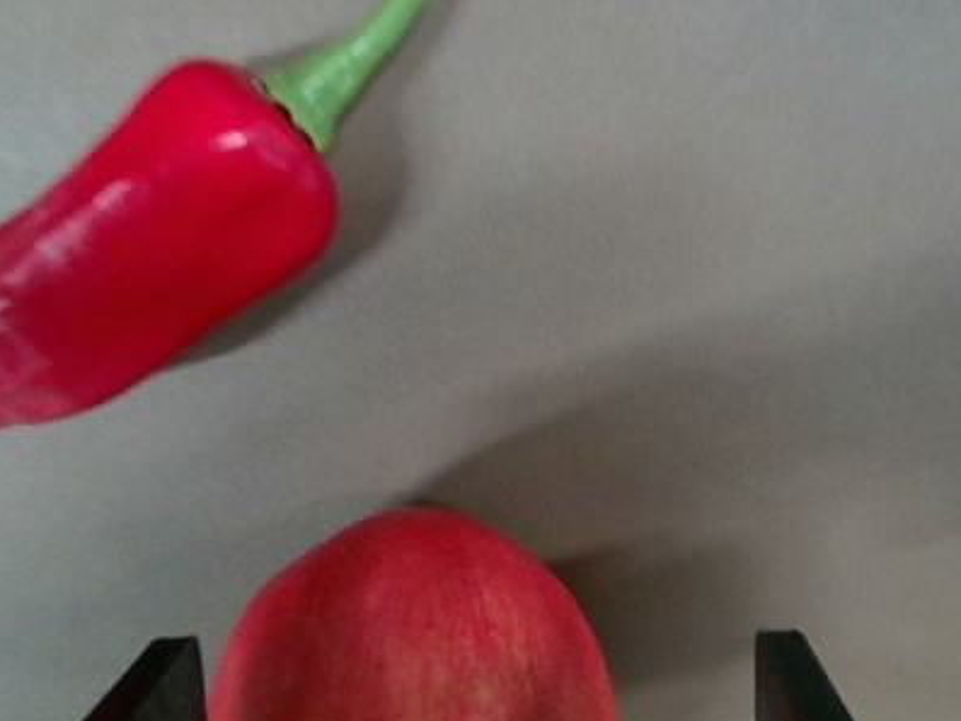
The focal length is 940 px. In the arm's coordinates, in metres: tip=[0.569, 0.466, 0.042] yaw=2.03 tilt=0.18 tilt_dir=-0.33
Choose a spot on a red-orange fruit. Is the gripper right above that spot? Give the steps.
Red-orange fruit: pixel (412, 693)
Spot straight below the gripper: (481, 651)
Offset right in the picture ≈ -0.006 m
Offset up in the picture ≈ 0.006 m, ignoring height (the point only appears below the landing spot because of the viewpoint)
Picture right, in the arm's axes = (cos(yaw), sin(yaw)) = (cos(2.03), sin(2.03)) = (-0.443, 0.896)
Picture up, in the arm's axes = (-sin(yaw), cos(yaw)) = (-0.896, -0.443)
Move = offset right * picture right + offset up * picture up = -0.006 * (-0.443, 0.896) + 0.006 * (-0.896, -0.443) = (-0.003, -0.008) m
Goal = tip + move = (0.569, 0.466) + (-0.003, -0.008) = (0.566, 0.458) m
Length of the move = sqrt((-0.003)^2 + (-0.008)^2) = 0.009 m
Lined up (within 0.02 m)? 0.009 < 0.02, so yes
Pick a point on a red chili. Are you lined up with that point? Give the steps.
Red chili: pixel (78, 296)
Spot straight below the gripper: (481, 651)
Offset right in the picture ≈ -0.067 m
Offset up in the picture ≈ 0.063 m
Picture right, in the arm's axes = (cos(yaw), sin(yaw)) = (cos(2.03), sin(2.03)) = (-0.443, 0.896)
Picture up, in the arm's axes = (-sin(yaw), cos(yaw)) = (-0.896, -0.443)
Move = offset right * picture right + offset up * picture up = -0.067 * (-0.443, 0.896) + 0.063 * (-0.896, -0.443) = (-0.027, -0.088) m
Goal = tip + move = (0.569, 0.466) + (-0.027, -0.088) = (0.542, 0.378) m
Length of the move = sqrt((-0.027)^2 + (-0.088)^2) = 0.092 m
Lined up (within 0.02 m)? 0.092 >= 0.02, so no
